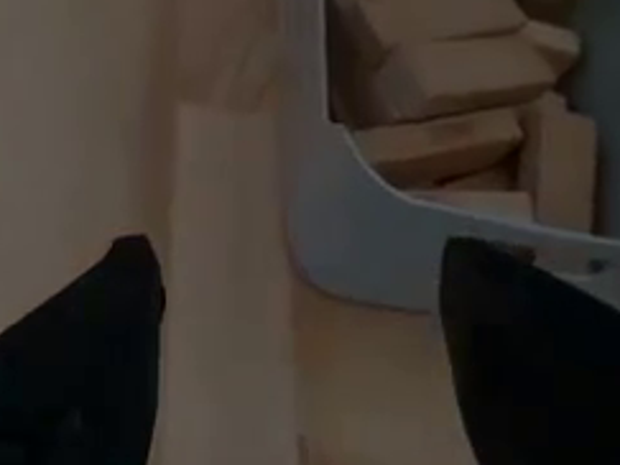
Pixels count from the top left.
Teleop here, how wide is the small wooden block at 445,77 so I can set the jaws?
Answer: 2.7 centimeters
how far away is the small wooden block at 445,77 from the camera in this shot
Answer: 30.6 centimeters
